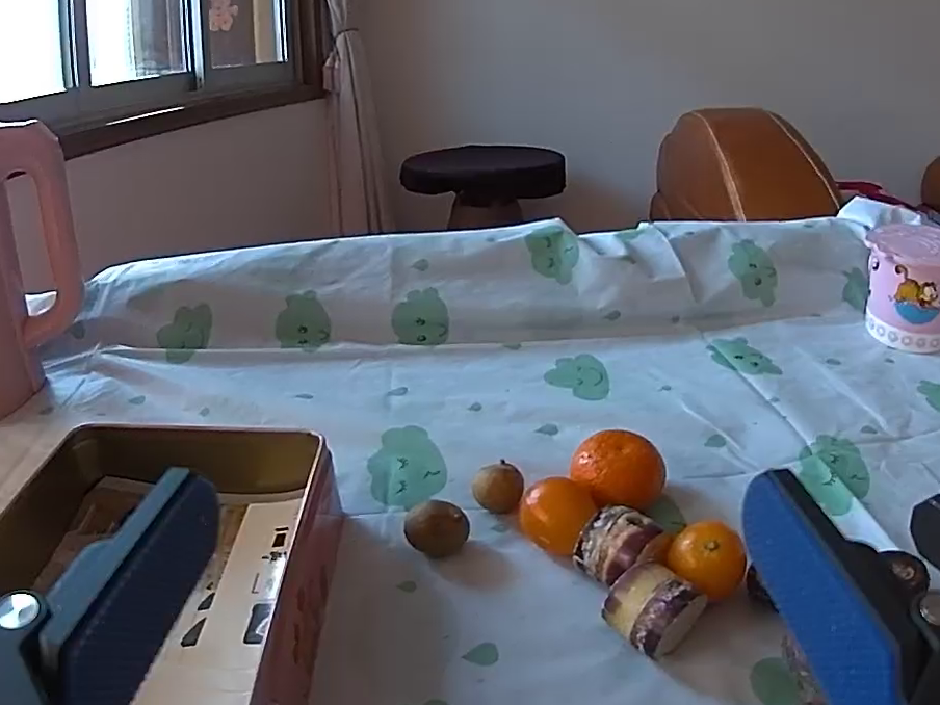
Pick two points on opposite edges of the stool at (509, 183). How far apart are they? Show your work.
Physical size: about 52.1 cm
Edges: (413, 192), (564, 178)
Size in the image = sqrt((564 - 413)^2 + (192 - 178)^2) = 152 px
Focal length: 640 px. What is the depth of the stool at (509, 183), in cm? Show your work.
Distance = focal length * physical size / size in the image = 640 * 52.1 / 152 = 219.4 cm
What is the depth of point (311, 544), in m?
0.237
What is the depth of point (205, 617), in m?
0.228
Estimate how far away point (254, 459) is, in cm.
29.5
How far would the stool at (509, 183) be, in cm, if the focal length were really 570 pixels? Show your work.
Distance = focal length * physical size / size in the image = 570 * 52.1 / 152 = 195.4 cm
